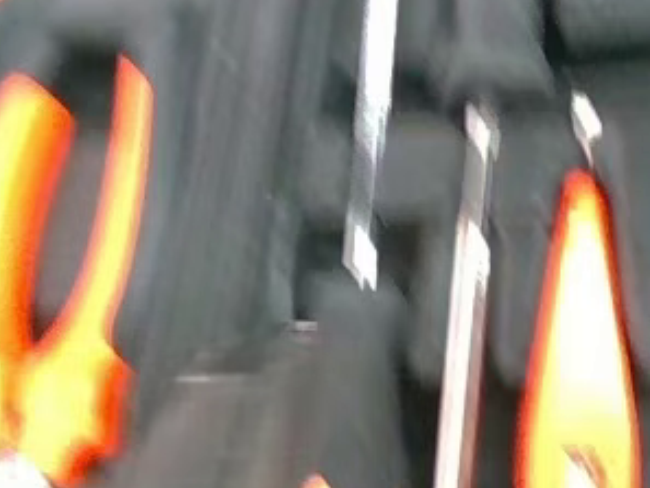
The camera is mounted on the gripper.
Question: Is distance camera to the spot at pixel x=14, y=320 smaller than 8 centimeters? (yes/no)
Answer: no

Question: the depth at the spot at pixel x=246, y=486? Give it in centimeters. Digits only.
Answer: 6.8

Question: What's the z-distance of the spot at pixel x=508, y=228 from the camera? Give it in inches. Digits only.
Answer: 6.2

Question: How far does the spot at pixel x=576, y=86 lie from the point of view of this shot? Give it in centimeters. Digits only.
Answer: 17.1

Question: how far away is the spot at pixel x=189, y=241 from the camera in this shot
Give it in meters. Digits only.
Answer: 0.175

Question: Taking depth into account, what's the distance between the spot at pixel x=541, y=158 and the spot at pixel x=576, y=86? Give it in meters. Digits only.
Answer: 0.021

